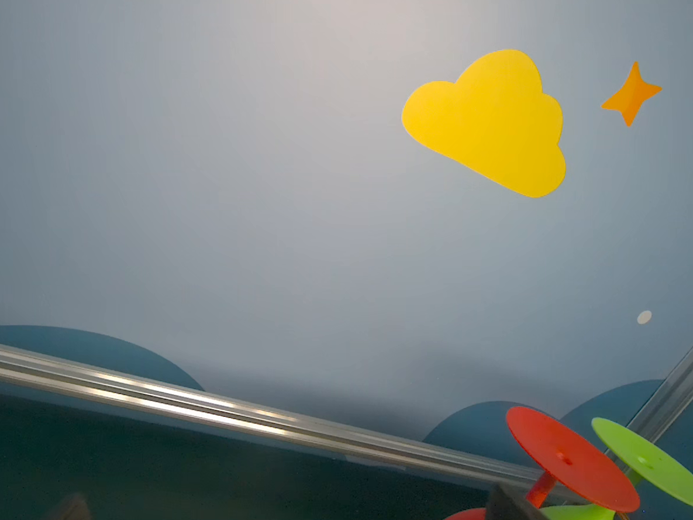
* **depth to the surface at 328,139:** 469 mm.
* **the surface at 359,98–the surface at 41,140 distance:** 347 mm.
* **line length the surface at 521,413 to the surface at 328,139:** 324 mm.
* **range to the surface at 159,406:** 477 mm.
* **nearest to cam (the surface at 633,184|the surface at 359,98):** The surface at 359,98.
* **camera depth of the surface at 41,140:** 374 mm.
